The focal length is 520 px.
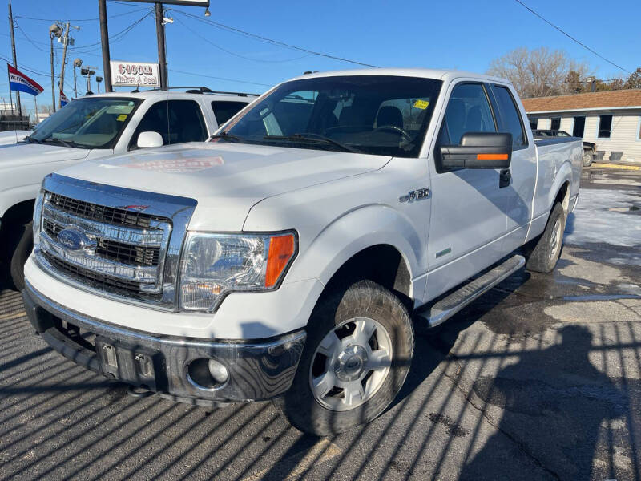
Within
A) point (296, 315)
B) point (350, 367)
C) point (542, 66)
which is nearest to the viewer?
point (296, 315)

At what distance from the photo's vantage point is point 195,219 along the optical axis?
218cm

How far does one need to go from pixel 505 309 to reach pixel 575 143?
2.52 m

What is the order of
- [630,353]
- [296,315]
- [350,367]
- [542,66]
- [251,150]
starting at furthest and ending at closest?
[542,66], [630,353], [251,150], [350,367], [296,315]

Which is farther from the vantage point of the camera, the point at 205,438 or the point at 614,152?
the point at 614,152

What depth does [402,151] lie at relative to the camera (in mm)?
3188

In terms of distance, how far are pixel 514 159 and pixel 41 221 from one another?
351 centimetres

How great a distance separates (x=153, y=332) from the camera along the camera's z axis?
2.23 metres

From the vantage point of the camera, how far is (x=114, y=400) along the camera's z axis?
3242mm

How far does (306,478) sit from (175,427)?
0.87 metres

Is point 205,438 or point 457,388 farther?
point 457,388

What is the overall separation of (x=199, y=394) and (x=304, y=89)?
2.65 meters

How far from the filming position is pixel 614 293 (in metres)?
5.49

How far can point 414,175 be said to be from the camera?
9.94 feet

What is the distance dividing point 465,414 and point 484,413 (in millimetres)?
120

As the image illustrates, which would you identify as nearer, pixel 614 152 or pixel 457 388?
pixel 457 388

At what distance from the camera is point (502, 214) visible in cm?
422

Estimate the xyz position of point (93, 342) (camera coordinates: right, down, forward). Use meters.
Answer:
(-1.11, 0.50, 2.56)

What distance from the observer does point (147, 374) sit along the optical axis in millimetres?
2273

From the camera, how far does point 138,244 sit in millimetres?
2279

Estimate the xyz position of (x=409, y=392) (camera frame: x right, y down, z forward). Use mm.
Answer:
(577, 980, 3389)

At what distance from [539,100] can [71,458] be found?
37.4 meters

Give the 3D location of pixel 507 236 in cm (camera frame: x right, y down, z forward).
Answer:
(158, -3, 444)
